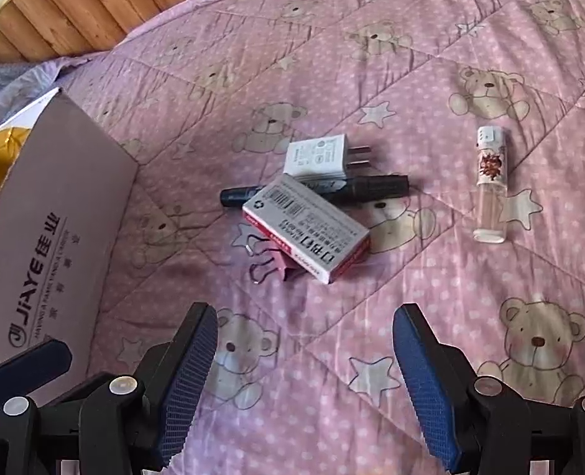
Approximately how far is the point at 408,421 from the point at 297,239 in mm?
117

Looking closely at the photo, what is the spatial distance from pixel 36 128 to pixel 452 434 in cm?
31.3

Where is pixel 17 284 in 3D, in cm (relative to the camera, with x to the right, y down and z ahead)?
(-19.3, 3.6, 21.8)

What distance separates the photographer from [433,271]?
0.665ft

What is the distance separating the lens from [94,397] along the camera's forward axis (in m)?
0.074

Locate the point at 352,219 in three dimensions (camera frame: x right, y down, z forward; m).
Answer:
(0.035, -0.010, 0.222)

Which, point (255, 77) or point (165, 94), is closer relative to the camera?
point (255, 77)

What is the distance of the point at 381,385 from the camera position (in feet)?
0.614

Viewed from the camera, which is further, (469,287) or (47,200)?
(47,200)

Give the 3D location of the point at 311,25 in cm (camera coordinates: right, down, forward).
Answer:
(2.0, -22.5, 36.3)

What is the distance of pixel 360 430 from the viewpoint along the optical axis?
0.590 ft

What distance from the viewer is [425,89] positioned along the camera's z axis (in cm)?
26.2

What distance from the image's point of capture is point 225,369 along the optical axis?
0.741 feet

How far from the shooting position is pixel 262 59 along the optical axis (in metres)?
0.363

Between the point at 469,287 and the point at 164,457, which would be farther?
the point at 469,287

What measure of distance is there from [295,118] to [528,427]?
0.282 metres

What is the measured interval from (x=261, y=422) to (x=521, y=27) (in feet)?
1.194

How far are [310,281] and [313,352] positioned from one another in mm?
44

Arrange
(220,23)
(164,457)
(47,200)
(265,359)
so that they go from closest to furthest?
(164,457), (265,359), (47,200), (220,23)

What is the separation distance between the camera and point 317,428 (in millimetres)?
189

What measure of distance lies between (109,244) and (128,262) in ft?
0.098

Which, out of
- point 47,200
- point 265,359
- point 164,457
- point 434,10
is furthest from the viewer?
point 434,10

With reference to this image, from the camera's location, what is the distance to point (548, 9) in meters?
0.250
